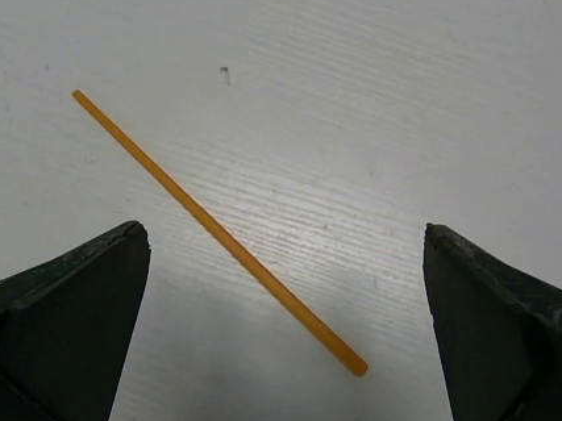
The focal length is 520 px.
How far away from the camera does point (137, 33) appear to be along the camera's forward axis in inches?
10.17

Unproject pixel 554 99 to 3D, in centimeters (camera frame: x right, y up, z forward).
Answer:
(13.6, 5.5, 24.7)

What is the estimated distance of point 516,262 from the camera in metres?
0.234

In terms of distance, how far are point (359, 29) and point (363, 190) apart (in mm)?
84

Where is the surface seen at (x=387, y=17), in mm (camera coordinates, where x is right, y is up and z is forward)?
(55, 99, 257)

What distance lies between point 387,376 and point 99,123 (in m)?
0.177

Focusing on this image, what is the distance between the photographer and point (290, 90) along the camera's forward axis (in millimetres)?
251

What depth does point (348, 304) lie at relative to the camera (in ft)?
0.764

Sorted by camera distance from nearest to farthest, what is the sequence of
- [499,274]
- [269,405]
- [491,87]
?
[499,274]
[269,405]
[491,87]

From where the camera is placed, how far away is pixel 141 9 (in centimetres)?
26.1

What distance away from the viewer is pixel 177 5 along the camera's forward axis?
0.855ft

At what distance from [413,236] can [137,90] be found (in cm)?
15.0

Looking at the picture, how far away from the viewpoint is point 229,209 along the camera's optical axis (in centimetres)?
24.2

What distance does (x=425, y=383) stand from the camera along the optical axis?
0.226 m

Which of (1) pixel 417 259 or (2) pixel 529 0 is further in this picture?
(2) pixel 529 0

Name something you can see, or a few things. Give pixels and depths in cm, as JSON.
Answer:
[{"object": "orange chopstick", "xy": [220, 233], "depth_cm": 24.0}]

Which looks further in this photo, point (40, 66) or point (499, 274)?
point (40, 66)
